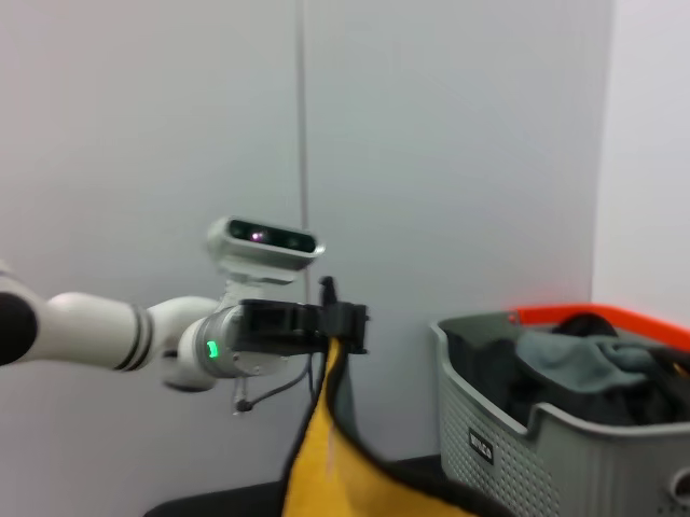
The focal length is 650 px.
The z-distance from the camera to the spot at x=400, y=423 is 875 mm.
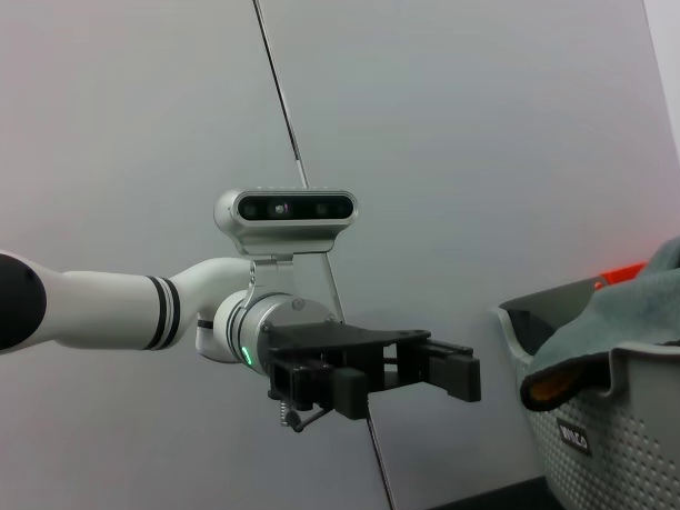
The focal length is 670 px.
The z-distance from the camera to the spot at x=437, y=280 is 721 mm.
